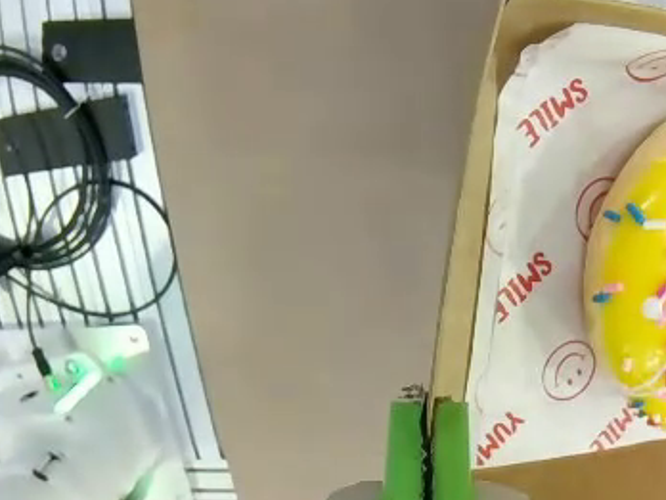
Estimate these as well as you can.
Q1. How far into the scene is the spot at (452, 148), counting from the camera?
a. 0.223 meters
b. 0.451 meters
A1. b.

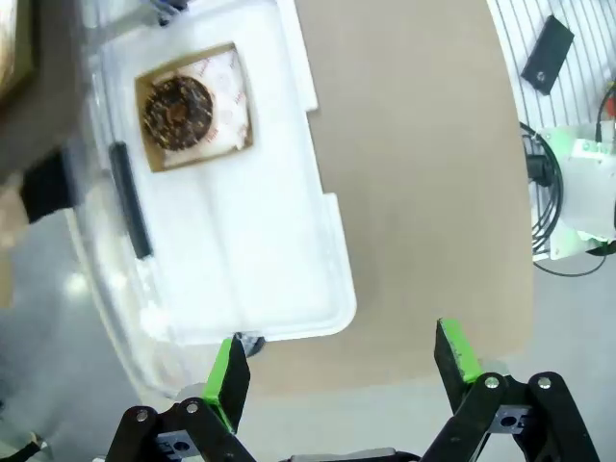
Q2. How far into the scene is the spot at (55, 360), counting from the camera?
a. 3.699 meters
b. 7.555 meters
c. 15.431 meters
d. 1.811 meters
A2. d.

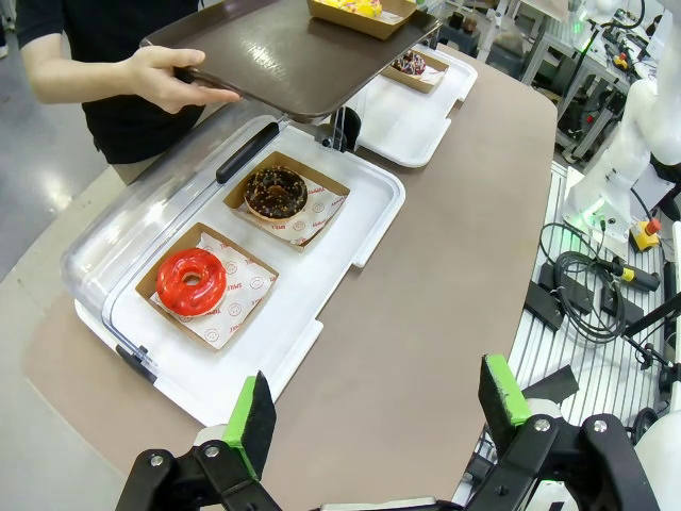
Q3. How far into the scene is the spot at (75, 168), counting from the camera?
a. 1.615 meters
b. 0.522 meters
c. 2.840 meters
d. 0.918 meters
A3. a.

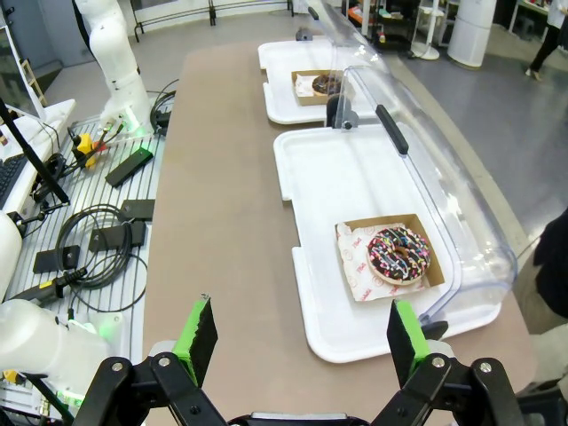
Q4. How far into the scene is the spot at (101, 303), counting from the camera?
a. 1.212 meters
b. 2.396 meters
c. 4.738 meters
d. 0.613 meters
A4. d.

